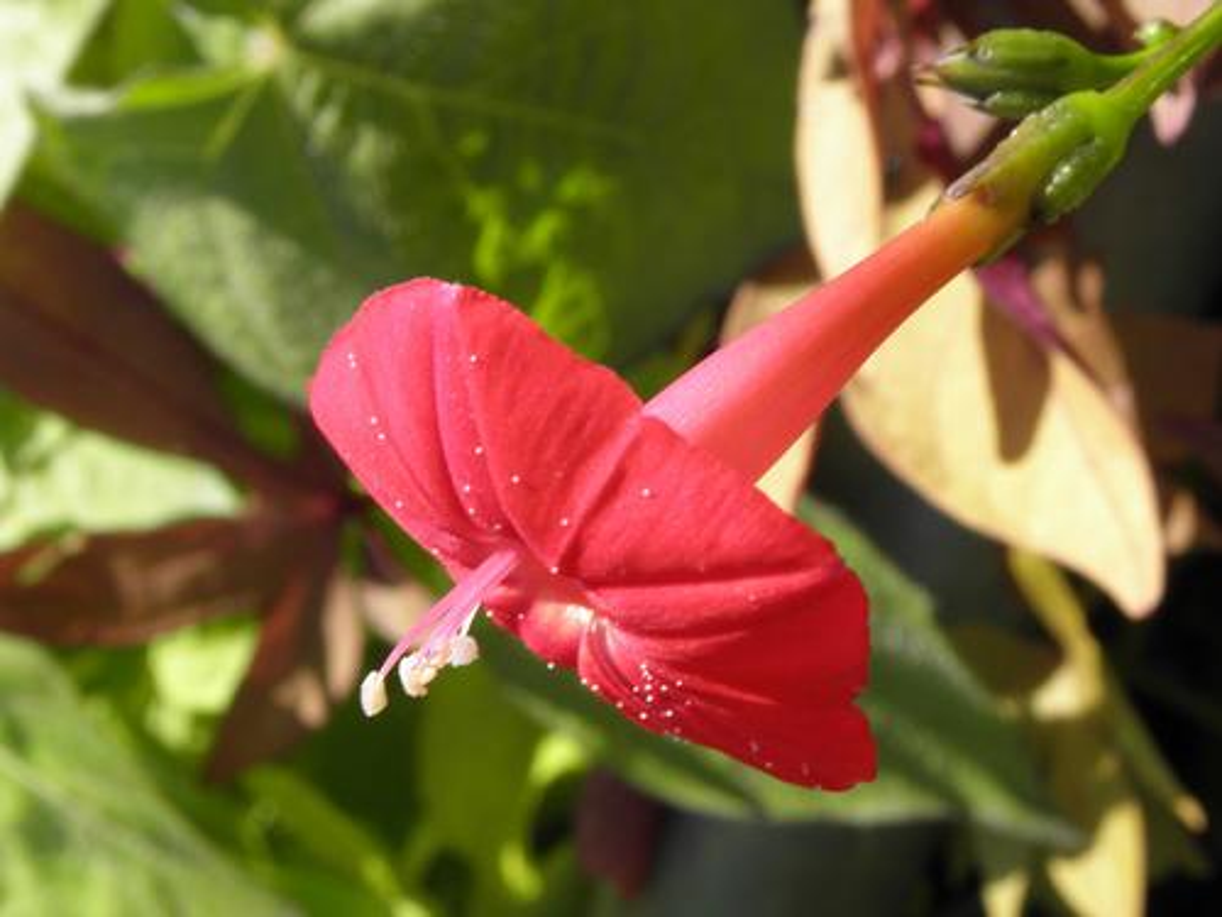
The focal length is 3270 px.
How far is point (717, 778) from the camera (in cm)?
15.7
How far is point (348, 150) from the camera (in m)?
0.16
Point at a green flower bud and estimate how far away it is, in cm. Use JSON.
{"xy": [1025, 69], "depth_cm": 11.4}
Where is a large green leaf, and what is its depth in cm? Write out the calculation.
Position in the image: (900, 710)
Endpoints: (519, 695), (1022, 744)
Span in pixels = √((1022 − 519)² + (744 − 695)²) = 505 px
Real span ≈ 2.4 cm
Depth = focal length × real span ÷ span in pixels = 3270 × 2.4 ÷ 505 = 15.5 cm
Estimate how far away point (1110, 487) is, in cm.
13.9
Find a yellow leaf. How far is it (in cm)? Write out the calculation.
Position in the image: (1010, 441)
Endpoints: (898, 333), (1162, 583)
Span in pixels = √((1162 − 898)² + (583 − 333)²) = 364 px
Real span ≈ 1.6 cm
Depth = focal length × real span ÷ span in pixels = 3270 × 1.6 ÷ 364 = 14.4 cm
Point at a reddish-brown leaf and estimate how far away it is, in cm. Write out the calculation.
Position in the image: (294, 663)
Endpoints: (228, 778), (336, 539)
Span in pixels = √((336 − 228)² + (778 − 539)²) = 262 px
Real span ≈ 1.4 cm
Depth = focal length × real span ÷ span in pixels = 3270 × 1.4 ÷ 262 = 17.5 cm
